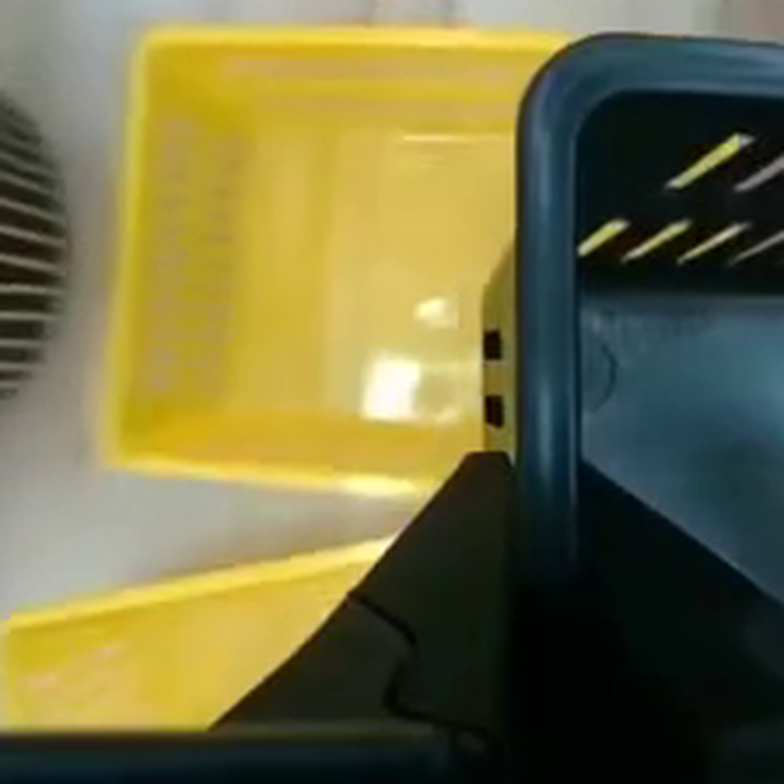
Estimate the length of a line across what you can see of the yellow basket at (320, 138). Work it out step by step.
Actual size ~ 12.3 cm
Edges: (308, 484), (351, 31)
Apparent size = sqrt((351 - 308)**2 + (484 - 31)**2) = 455 px
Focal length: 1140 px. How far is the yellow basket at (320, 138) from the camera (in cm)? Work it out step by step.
Distance = focal length * actual size / apparent size = 1140 * 12.3 / 455 = 30.8 cm
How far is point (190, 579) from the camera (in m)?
0.326
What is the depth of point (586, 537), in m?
0.086
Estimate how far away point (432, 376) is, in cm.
32.8
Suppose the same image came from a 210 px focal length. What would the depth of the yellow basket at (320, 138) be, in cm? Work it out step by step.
Distance = focal length * actual size / apparent size = 210 * 12.3 / 455 = 5.7 cm
